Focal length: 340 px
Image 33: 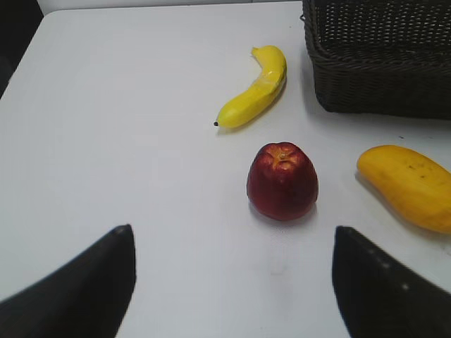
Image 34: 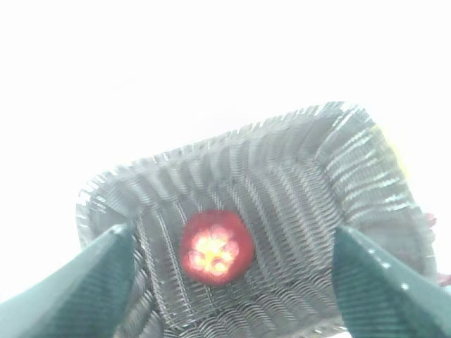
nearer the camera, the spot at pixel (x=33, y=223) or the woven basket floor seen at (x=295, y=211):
the spot at pixel (x=33, y=223)
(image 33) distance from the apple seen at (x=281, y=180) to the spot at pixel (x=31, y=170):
30 cm
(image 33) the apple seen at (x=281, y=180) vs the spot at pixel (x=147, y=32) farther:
the spot at pixel (x=147, y=32)
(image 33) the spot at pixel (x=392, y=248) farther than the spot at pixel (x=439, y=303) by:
28 cm
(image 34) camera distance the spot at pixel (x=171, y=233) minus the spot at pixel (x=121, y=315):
16 cm
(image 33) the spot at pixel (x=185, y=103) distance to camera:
49 cm
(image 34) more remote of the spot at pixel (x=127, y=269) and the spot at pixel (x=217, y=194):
the spot at pixel (x=217, y=194)
